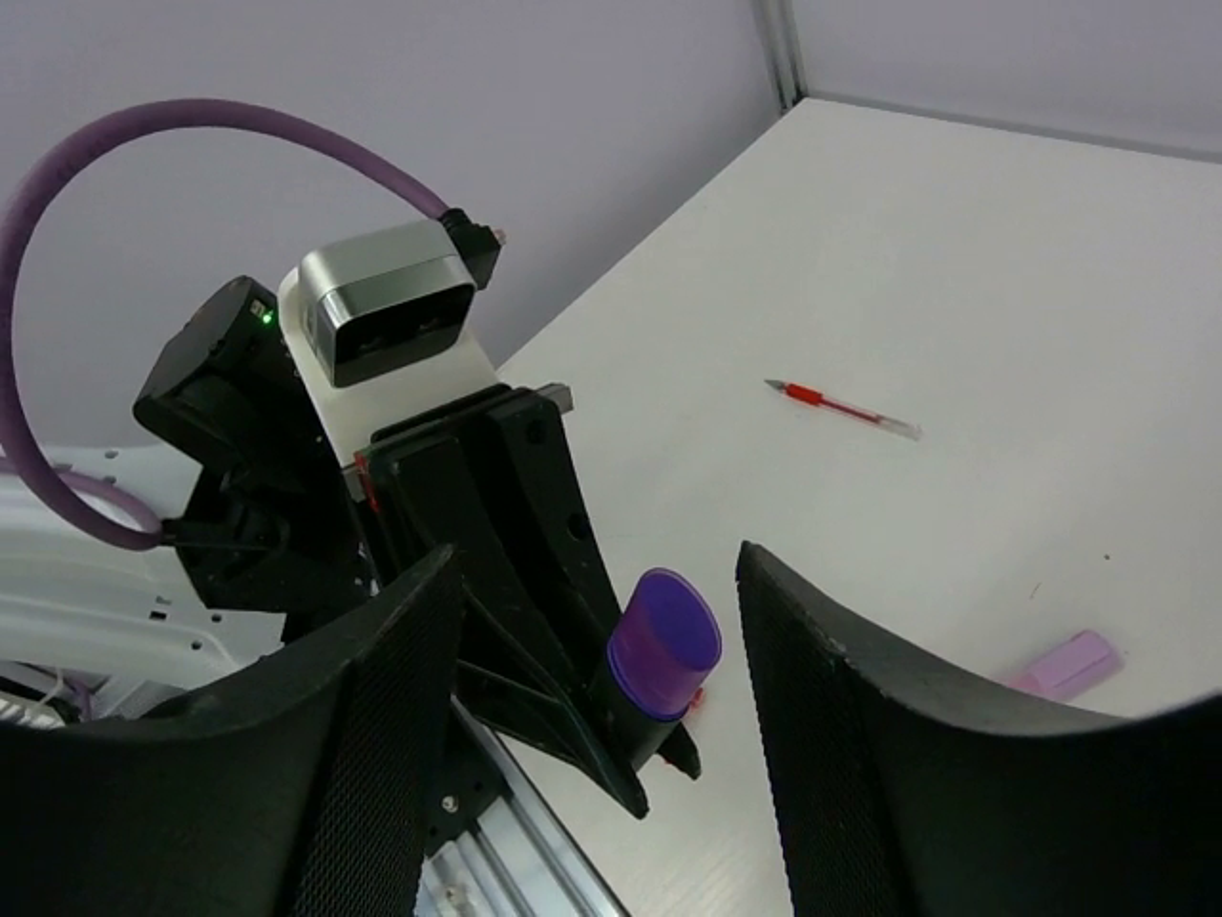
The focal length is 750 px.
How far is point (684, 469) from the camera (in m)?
0.60
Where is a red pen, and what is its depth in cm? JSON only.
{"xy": [791, 390], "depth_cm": 60.7}
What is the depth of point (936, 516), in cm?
49.7
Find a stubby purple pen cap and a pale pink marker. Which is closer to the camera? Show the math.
Stubby purple pen cap: pixel (663, 648), depth: about 16.8 cm
Pale pink marker: pixel (1083, 660), depth: about 40.0 cm
Depths: 16.8 < 40.0
Closer to the camera: stubby purple pen cap
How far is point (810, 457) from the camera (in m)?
0.56
